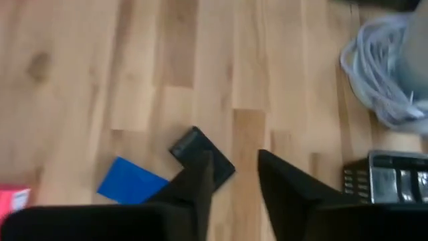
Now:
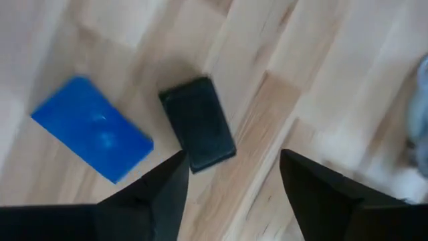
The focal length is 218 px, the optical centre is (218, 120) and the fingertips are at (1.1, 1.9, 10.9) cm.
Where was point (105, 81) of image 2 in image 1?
[133, 156]
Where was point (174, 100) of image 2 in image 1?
[179, 150]
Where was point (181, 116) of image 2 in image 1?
[188, 158]
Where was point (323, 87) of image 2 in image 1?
[279, 103]
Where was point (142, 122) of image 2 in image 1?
[165, 174]
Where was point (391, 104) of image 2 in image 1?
[338, 93]
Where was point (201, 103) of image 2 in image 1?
[197, 145]
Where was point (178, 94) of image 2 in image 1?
[180, 145]
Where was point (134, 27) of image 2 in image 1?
[141, 118]
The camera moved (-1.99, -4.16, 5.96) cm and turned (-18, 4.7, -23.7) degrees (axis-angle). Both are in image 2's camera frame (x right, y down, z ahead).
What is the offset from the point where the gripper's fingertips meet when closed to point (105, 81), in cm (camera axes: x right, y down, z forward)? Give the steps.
Match in image 1: (133, 156)
Lens distortion: small
With the camera's turn undone = (133, 156) rotated by (18, -4.7, 23.7) degrees = (116, 45)
Parallax in y = 45 − 81 = -36 px
Pixels from centre = 45 − 120 = -75 px
Depth = (focal length × move down − pixels from centre × move ahead) ÷ parallax = (218 × (-4.16) − (-75) × 5.96) ÷ (-36) = (-906.88 − (-447)) ÷ (-36) = -459.88 ÷ (-36) = 12.8 cm
Right of the camera = (x − centre x) × depth ÷ focal length = (105 − 218) × 12.8 ÷ 218 = -6.6 cm
Down from the camera = (y − centre y) × depth ÷ focal length = (81 − 120) × 12.8 ÷ 218 = -2.3 cm
From the fingertips = (right, down, depth) − fingertips = (-6.6, -2.3, 12.8) − (1.1, 1.9, 10.9) = (-7.7, -4.2, 1.9) cm
Would closing now pinch that exact spot? no
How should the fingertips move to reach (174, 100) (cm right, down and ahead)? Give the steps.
Match in image 1: (179, 150)
Lens distortion: small
With the camera's turn undone = (179, 150) rotated by (18, -4.7, 23.7) degrees = (165, 60)
Parallax in y = 60 − 100 = -40 px
Pixels from centre = 60 − 120 = -60 px
Depth = (focal length × move down − pixels from centre × move ahead) ÷ parallax = (218 × (-4.16) − (-60) × 5.96) ÷ (-40) = (-906.88 − (-357.6)) ÷ (-40) = -549.28 ÷ (-40) = 13.7 cm
Right of the camera = (x − centre x) × depth ÷ focal length = (174 − 218) × 13.7 ÷ 218 = -2.8 cm
Down from the camera = (y − centre y) × depth ÷ focal length = (100 − 120) × 13.7 ÷ 218 = -1.3 cm
From the fingertips = (right, down, depth) − fingertips = (-2.8, -1.3, 13.7) − (1.1, 1.9, 10.9) = (-3.9, -3.2, 2.8) cm
Would closing now pinch that exact spot? no
